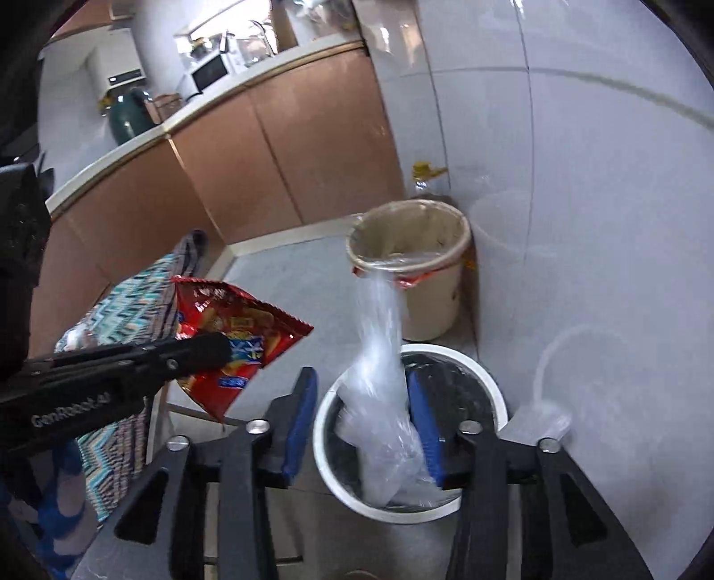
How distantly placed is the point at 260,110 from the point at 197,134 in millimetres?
308

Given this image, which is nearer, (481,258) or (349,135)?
(481,258)

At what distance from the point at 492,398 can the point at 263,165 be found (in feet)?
3.470

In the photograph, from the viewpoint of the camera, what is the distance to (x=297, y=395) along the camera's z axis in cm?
9.3

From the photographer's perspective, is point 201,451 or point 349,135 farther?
point 349,135

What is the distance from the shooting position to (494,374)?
447mm

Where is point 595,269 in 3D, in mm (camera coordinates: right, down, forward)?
(134, -20, 116)

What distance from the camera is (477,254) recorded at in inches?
19.87

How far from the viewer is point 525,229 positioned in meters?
0.228

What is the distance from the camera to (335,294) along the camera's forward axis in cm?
90.4

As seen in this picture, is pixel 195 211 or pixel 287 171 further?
pixel 195 211

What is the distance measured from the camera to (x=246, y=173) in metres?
0.951

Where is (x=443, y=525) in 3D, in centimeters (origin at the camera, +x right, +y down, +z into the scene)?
(15.1, 42.1, 38.1)

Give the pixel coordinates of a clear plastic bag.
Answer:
(379,393)

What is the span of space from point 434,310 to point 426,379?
511 mm

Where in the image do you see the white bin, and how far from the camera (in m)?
(496, 393), 0.298 m

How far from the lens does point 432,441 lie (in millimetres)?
74

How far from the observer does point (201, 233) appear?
0.345m

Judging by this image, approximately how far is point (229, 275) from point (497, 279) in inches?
46.51
